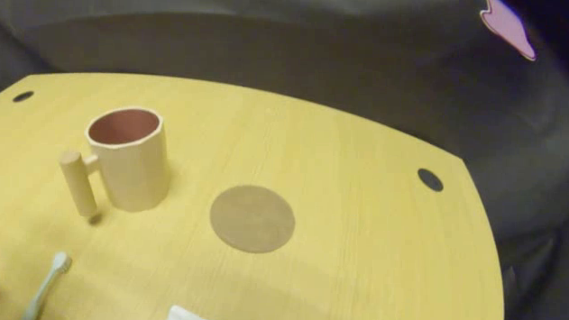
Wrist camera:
Operator: In this image, which is closer: the spot at pixel 366,261 or the spot at pixel 54,99?
Robot: the spot at pixel 366,261
Operator: Between the spot at pixel 172,226 and the spot at pixel 59,136, which is further from where the shot was taken?
Robot: the spot at pixel 59,136
Operator: Check which of the spot at pixel 200,20 and the spot at pixel 47,233 is farther from the camera.
Robot: the spot at pixel 200,20
Operator: Tell me the distance from the viewpoint to the spot at pixel 260,241. Report lengths in cm.
Robot: 30.1 cm
